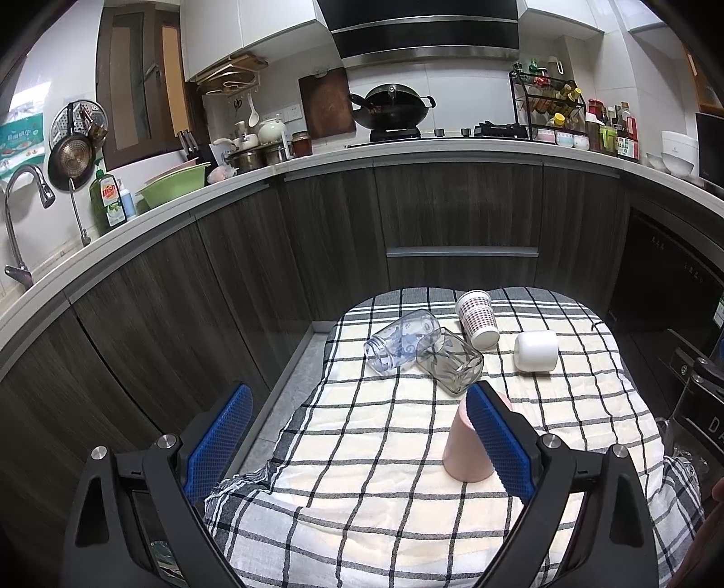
In the real scene, the pink cup at (466, 448) and point (239, 139) are separated by 164.6 cm, point to point.
The 3D distance between the white cup at (536, 351) and the patterned paper cup at (478, 318) comes to 12.2 cm.
From where the picture was taken, the patterned paper cup at (478, 318) is about 45.0 cm away.
For the white cup at (536, 351) versus the pink cup at (466, 448), closer to the camera is the pink cup.
Measured point to point, the checked cloth at (362, 452) and point (231, 309) are 62.0 cm apart.
In the real scene, point (302, 334) and point (512, 135) are separated by 126.2 cm, point to point.
